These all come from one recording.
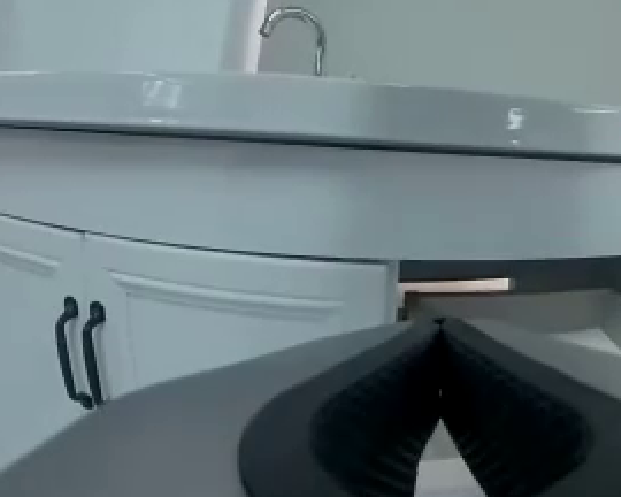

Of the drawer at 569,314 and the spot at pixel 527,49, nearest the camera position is the drawer at 569,314.
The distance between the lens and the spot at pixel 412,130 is 9.5 inches.
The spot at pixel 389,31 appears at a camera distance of 31.5 inches.
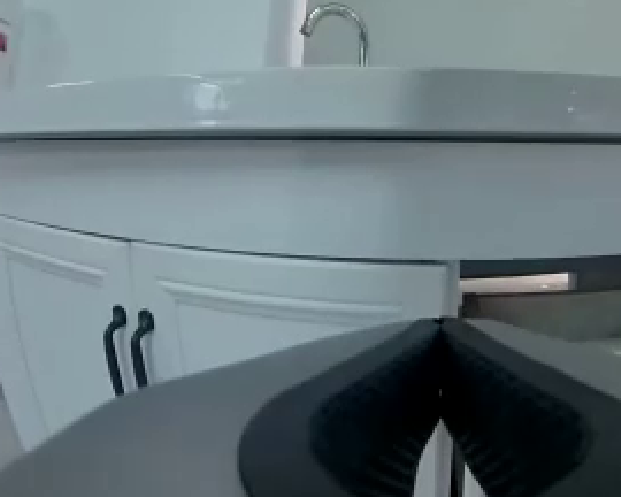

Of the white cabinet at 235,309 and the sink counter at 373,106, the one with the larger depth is the white cabinet.
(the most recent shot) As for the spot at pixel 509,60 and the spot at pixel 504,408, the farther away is the spot at pixel 509,60.
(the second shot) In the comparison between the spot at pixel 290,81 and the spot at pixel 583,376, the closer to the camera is the spot at pixel 583,376.
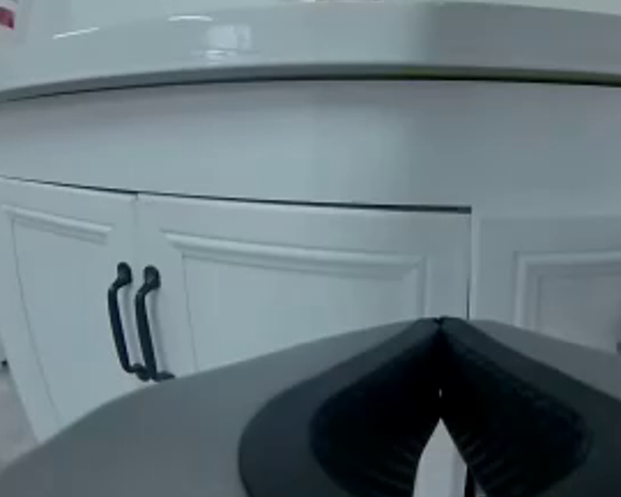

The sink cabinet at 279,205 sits 10.7 inches from the camera.
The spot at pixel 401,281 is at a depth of 9.9 inches.
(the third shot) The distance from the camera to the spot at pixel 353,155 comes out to 9.5 inches.
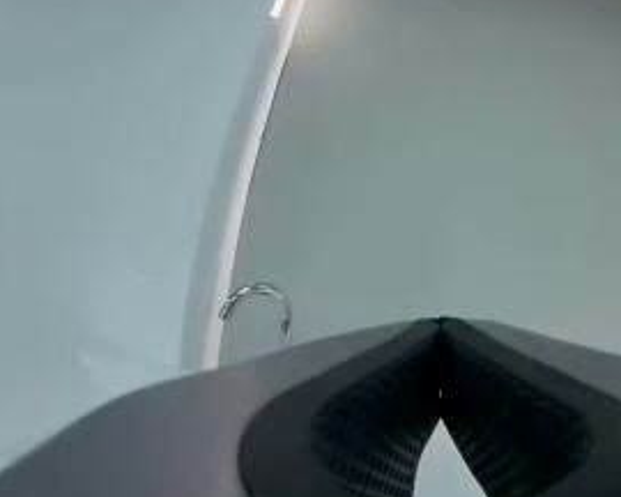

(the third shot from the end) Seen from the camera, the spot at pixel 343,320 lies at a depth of 11.1 inches.
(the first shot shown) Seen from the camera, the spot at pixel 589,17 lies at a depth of 25.3 inches.
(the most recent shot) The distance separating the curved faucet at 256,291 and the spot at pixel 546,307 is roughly 29.2 inches.
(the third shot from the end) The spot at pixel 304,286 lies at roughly 11.3 inches from the camera.
